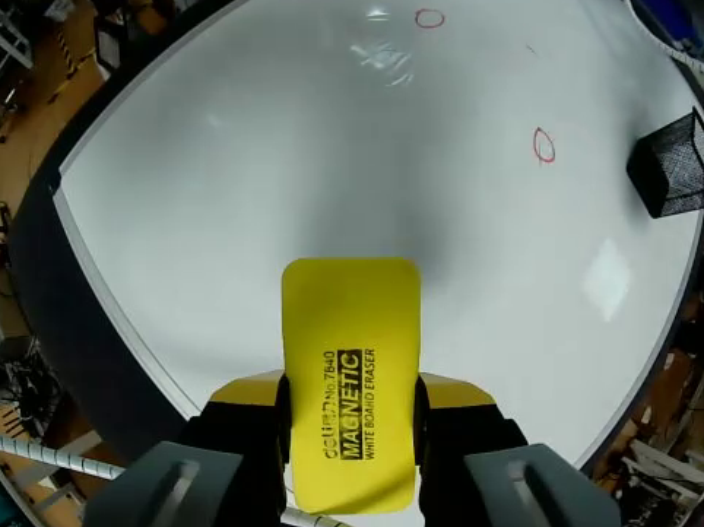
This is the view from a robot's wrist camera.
Query: Measure how far the spot at (460, 50) and the flat yellow eraser located at (348, 337) are from each other. Tell me briefly.
Result: roughly 25.8 cm
Query: Measure how far the spot at (322, 91) and the spot at (218, 378) are from each other. Tell me briefly.
Result: roughly 22.5 cm
Query: Measure how far the spot at (209, 313) and the spot at (136, 371) are from each other. Tell me briefly.
Result: roughly 9.2 cm
Query: Measure how far the spot at (430, 124) and the spot at (373, 53) are from each other. Tell me briefly.
Result: roughly 7.9 cm
Query: How far back from the lens is the spot at (373, 53)? Tell me briefly.
Result: It's 20.8 cm away.
